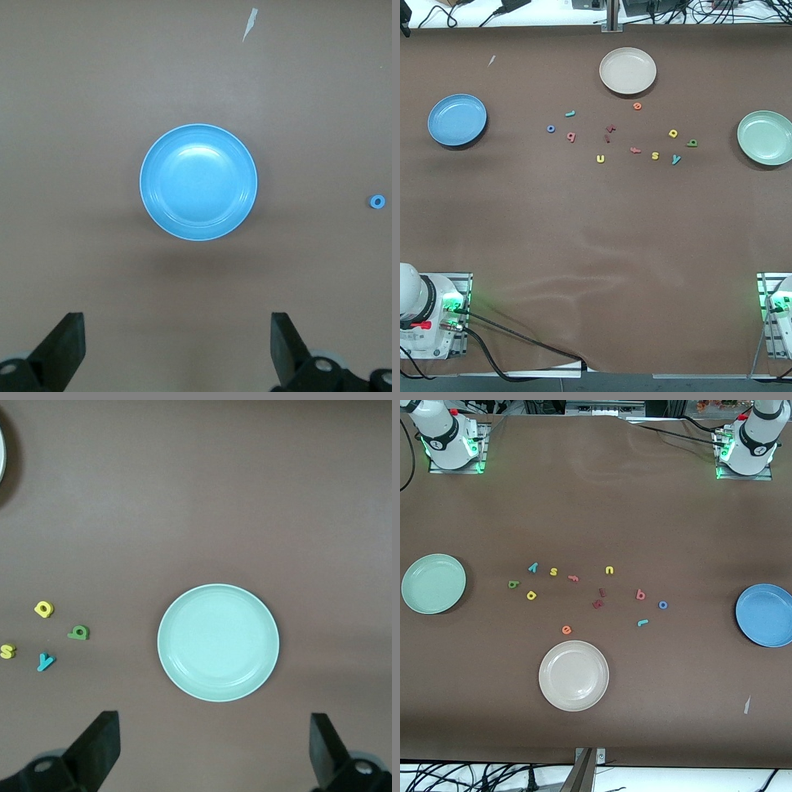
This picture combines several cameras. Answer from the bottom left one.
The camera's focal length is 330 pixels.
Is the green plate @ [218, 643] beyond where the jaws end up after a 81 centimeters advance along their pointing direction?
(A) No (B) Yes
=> A
